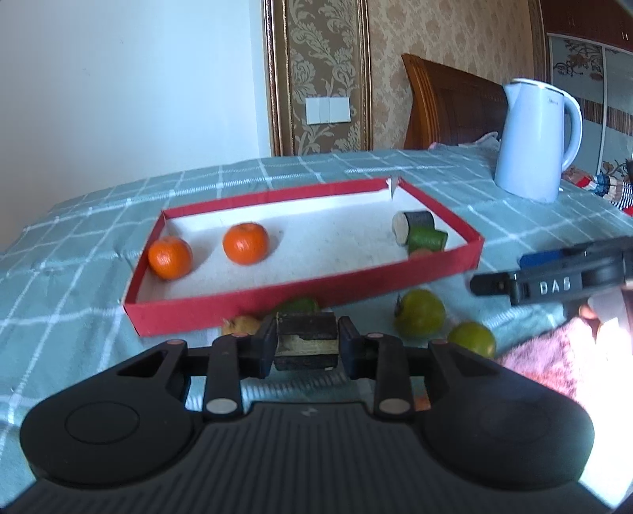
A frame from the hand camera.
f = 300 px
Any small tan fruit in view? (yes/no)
Yes
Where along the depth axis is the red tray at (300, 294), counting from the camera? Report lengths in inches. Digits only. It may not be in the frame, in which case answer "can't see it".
8.1
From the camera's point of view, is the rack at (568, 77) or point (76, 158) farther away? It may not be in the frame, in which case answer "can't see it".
can't see it
